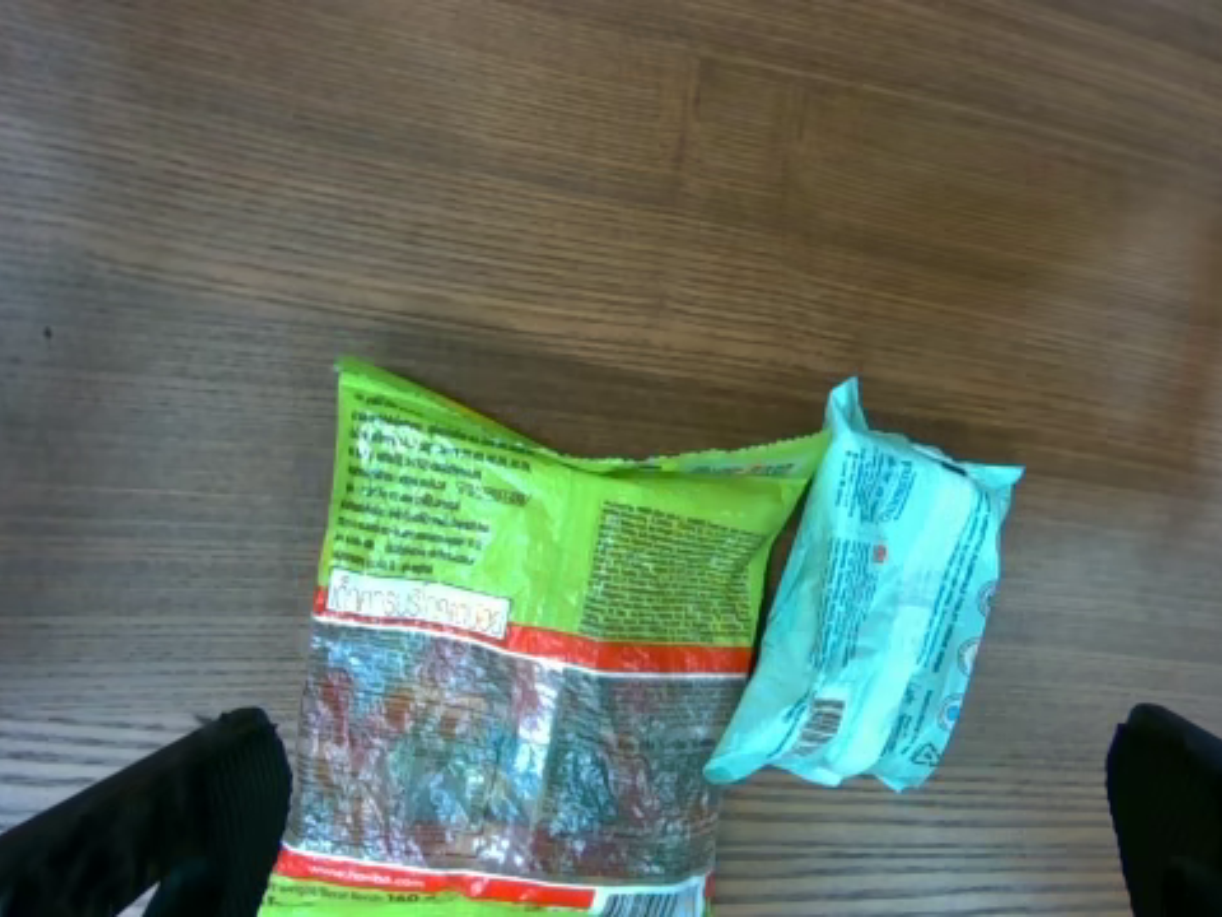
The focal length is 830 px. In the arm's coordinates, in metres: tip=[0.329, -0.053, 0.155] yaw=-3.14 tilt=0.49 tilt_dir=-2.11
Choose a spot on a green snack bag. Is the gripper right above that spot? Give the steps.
Green snack bag: pixel (538, 584)
Where the gripper would land: (565, 564)
Error right in the picture ≈ -0.007 m
Error up in the picture ≈ -0.006 m
Picture right, in the arm's axes = (cos(yaw), sin(yaw)) = (cos(-3.14), sin(-3.14)) = (-1.000, -0.002)
Picture up, in the arm's axes = (-sin(yaw), cos(yaw)) = (0.002, -1.000)
Move = error right × picture right + error up × picture up = -0.007 × (-1.000, -0.002) + (-0.006) × (0.002, -1.000) = (0.007, 0.006) m
New position = tip + move = (0.329, -0.053) + (0.007, 0.006) = (0.336, -0.047) m
Length of the move = √(0.007² + 0.006²) = 0.009 m
Lined up (within 0.02 m)? 0.009 < 0.02, so yes
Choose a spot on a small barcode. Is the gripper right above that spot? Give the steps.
Small barcode: pixel (828, 709)
Where the gripper would land: (565, 564)
Error right in the picture ≈ 0.077 m
Error up in the picture ≈ -0.045 m
Picture right, in the arm's axes = (cos(yaw), sin(yaw)) = (cos(-3.14), sin(-3.14)) = (-1.000, -0.002)
Picture up, in the arm's axes = (-sin(yaw), cos(yaw)) = (0.002, -1.000)
Move = error right × picture right + error up × picture up = 0.077 × (-1.000, -0.002) + (-0.045) × (0.002, -1.000) = (-0.077, 0.045) m
New position = tip + move = (0.329, -0.053) + (-0.077, 0.045) = (0.252, -0.008) m
Length of the move = √((-0.077)² + 0.045²) = 0.089 m
Lined up (within 0.02 m)? 0.089 ≥ 0.02, so no
